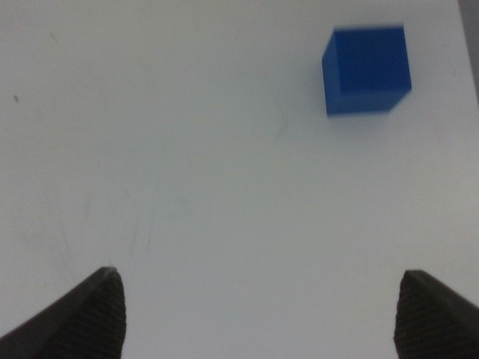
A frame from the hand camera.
> Relative to the gripper, where exactly is the blue cube: left/right, above/below, ahead/behind, in cm? Number only. Use signs: + is left and up and forward.
-7.9, +3.9, +21.8
